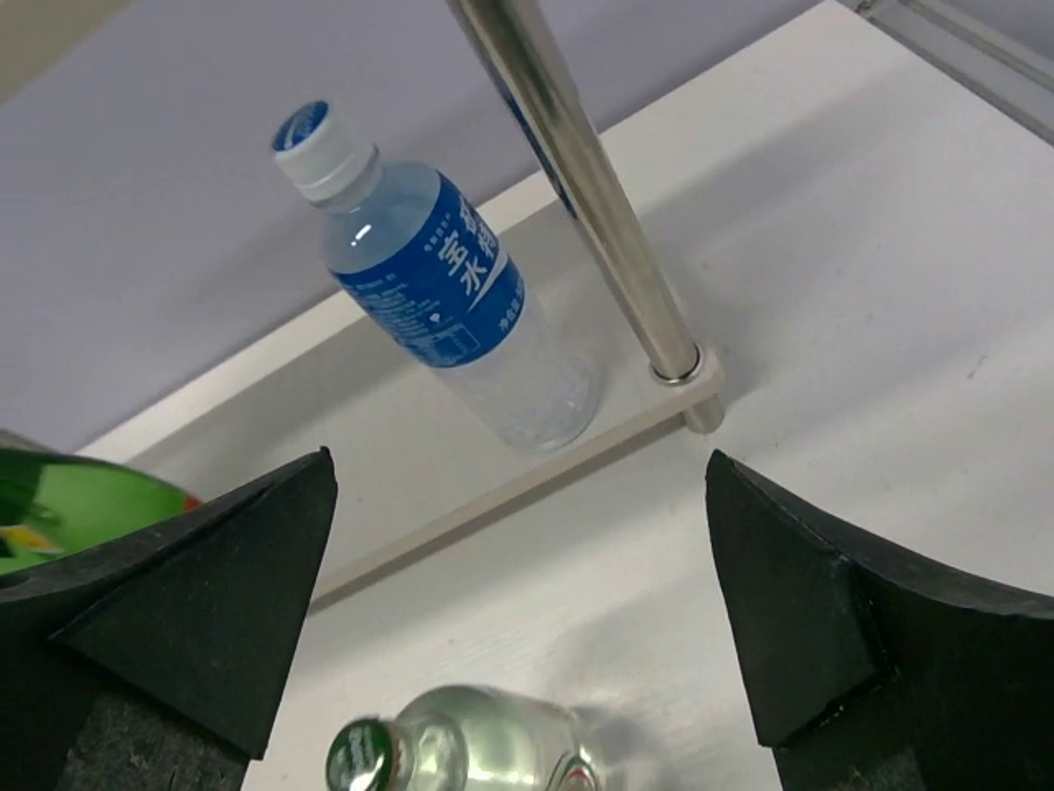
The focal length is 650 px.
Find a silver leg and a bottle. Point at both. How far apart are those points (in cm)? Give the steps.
Silver leg: pixel (514, 42), depth ~ 19.8 cm
Bottle: pixel (407, 246), depth ~ 24.0 cm
Gap in the image plane ~ 6.8 cm
Depth gap = 24.0 - 19.8 = 4.2 cm
Distance = sqrt(gap in the image plane**2 + depth gap**2) = sqrt(6.8**2 + 4.2**2) = 8.0 cm
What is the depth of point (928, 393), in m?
0.355
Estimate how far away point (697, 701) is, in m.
0.329
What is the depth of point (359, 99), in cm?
52.1
